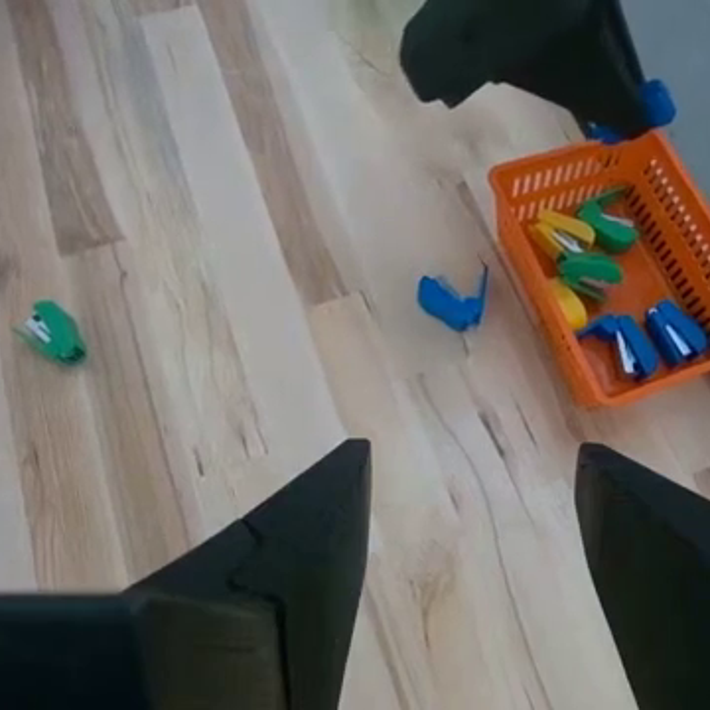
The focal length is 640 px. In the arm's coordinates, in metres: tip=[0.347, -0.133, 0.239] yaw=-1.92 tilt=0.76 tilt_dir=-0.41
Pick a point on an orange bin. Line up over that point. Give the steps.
Orange bin: at (683, 267)
Where the gripper would land: (407, 575)
Error right in the image ~ 0.165 m
Error up in the image ~ 0.178 m
Image right, in the arm's axes = (cos(yaw), sin(yaw)) = (cos(-1.92), sin(-1.92)) = (-0.342, -0.940)
Image up, in the arm's axes = (-sin(yaw), cos(yaw)) = (0.940, -0.342)
Move = error right * image right + error up * image up = 0.165 * (-0.342, -0.940) + 0.178 * (0.940, -0.342) = (0.111, -0.216) m
Goal = tip + move = (0.347, -0.133) + (0.111, -0.216) = (0.458, -0.349) m
Distance to move = sqrt(0.111**2 + (-0.216)**2) = 0.243 m
Already lined up (within 0.02 m)? 0.243 >= 0.02, so no
